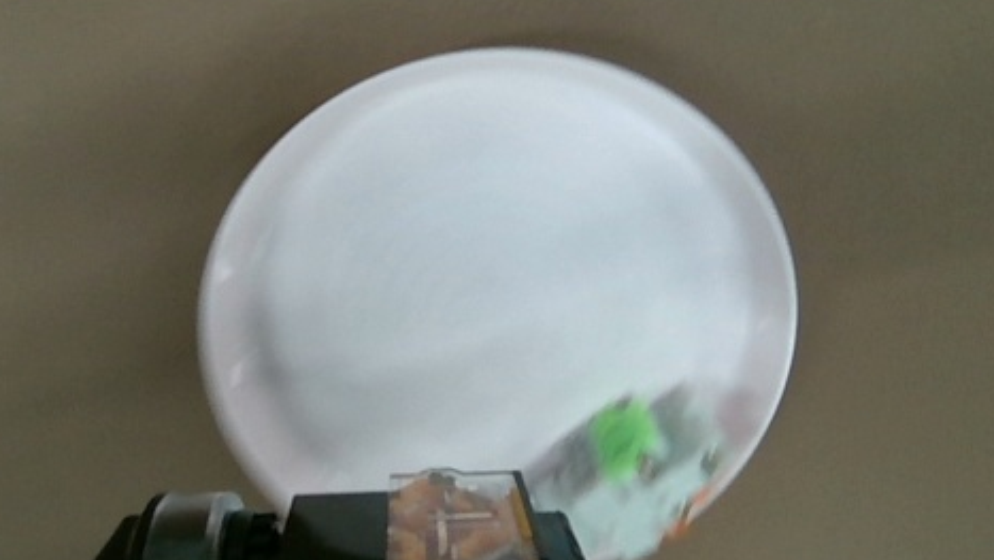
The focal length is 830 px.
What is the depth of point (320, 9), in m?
0.245
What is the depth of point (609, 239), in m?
0.262
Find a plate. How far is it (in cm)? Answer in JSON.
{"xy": [505, 250], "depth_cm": 26.5}
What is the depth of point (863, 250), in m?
0.263
